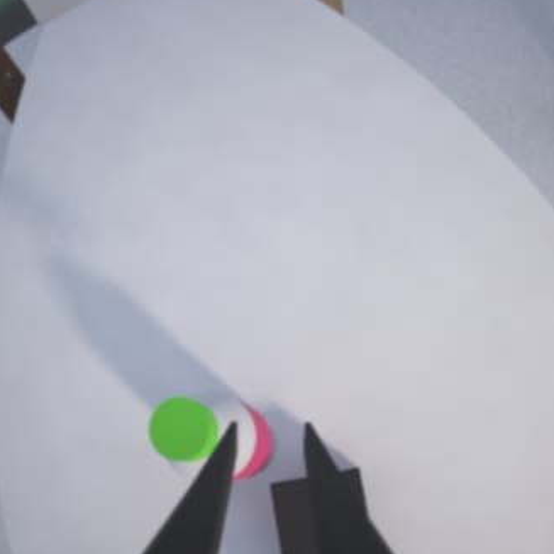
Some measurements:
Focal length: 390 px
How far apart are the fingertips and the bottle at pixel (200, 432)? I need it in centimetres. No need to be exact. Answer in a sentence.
The distance from the fingertips to the bottle at pixel (200, 432) is 4 centimetres.
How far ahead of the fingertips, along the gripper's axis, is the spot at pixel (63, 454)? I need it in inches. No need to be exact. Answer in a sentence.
The approach-axis offset between the TCP and the spot at pixel (63, 454) is 5 inches.
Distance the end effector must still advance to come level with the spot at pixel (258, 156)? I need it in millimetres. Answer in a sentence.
The approach-axis offset between the TCP and the spot at pixel (258, 156) is 234 millimetres.
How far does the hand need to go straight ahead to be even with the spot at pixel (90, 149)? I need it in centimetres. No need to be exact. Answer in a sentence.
For the fingertips to be even with the spot at pixel (90, 149), the arm must advance 31 centimetres.
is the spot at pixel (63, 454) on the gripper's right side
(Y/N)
N.
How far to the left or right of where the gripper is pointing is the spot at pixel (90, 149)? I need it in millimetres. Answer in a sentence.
Measured sideways from the fingers, the position of the spot at pixel (90, 149) is 231 millimetres left.
